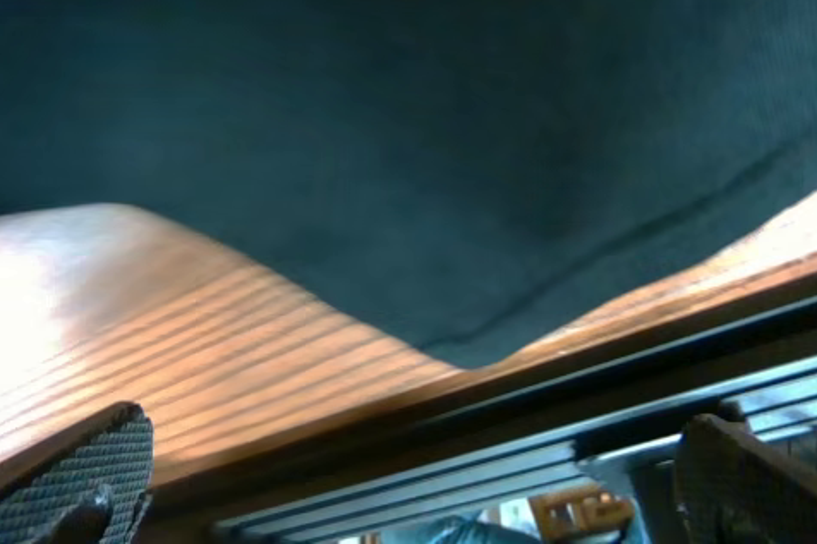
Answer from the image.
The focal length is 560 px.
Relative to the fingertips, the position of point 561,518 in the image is lower.
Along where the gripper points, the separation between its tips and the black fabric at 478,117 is 0.015 m.
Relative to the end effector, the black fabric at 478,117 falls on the right.
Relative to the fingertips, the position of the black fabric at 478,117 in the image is higher.
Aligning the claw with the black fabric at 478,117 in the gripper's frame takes 0.010 m to the right and 0.051 m up.
